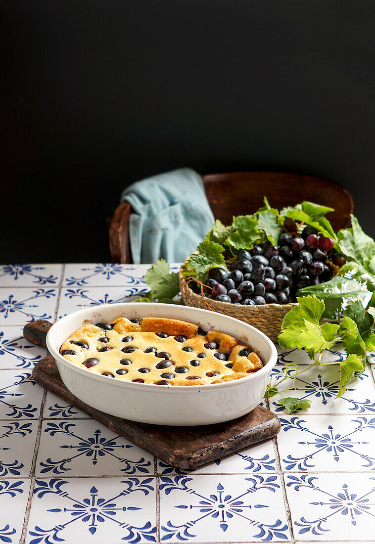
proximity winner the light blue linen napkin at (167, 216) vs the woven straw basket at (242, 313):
The woven straw basket.
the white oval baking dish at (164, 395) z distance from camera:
3.2 feet.
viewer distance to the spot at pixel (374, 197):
7.0 feet.
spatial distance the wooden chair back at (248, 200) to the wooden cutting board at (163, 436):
3.6 feet.
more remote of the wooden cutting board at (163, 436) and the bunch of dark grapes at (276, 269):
The bunch of dark grapes.
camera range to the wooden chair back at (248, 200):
6.7 feet.
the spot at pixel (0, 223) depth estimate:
6.9 feet.
